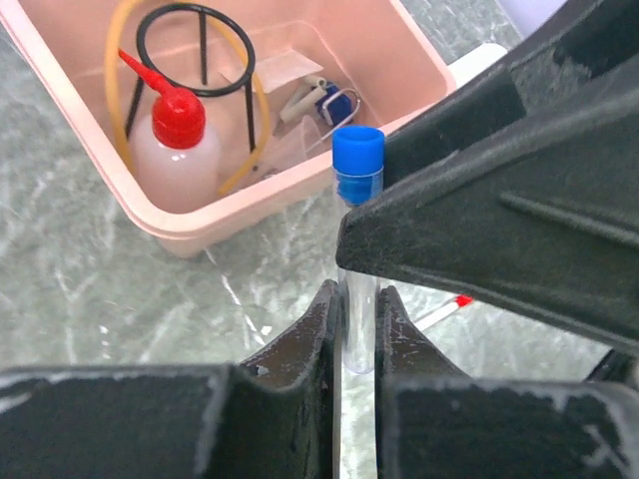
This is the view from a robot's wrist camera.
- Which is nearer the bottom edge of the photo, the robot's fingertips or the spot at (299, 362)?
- the spot at (299, 362)
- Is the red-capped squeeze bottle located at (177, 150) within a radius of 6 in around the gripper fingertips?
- nope
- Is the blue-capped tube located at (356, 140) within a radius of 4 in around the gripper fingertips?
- yep
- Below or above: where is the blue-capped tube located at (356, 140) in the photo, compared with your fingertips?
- above
